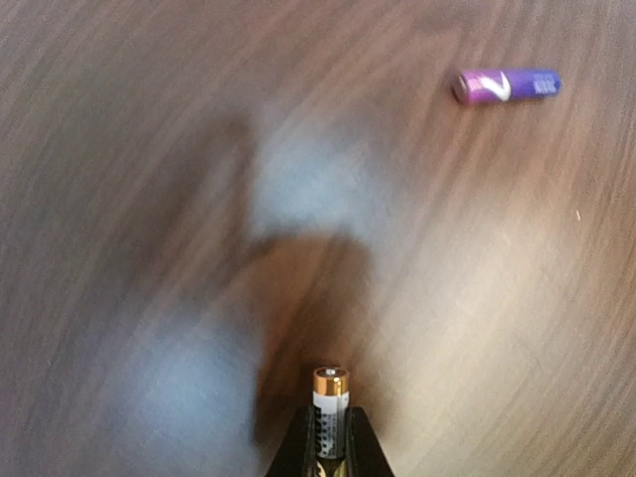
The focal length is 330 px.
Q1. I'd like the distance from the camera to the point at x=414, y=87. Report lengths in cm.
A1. 9.6 cm

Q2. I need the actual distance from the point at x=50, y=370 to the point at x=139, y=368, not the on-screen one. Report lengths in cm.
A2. 4.4 cm

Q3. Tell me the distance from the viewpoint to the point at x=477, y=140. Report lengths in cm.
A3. 9.7 cm

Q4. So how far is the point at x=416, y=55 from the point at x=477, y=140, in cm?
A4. 3.5 cm

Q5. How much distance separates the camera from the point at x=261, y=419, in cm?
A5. 9.5 cm

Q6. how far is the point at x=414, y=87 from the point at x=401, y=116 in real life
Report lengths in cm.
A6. 1.2 cm

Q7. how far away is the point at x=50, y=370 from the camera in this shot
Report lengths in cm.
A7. 9.0 cm

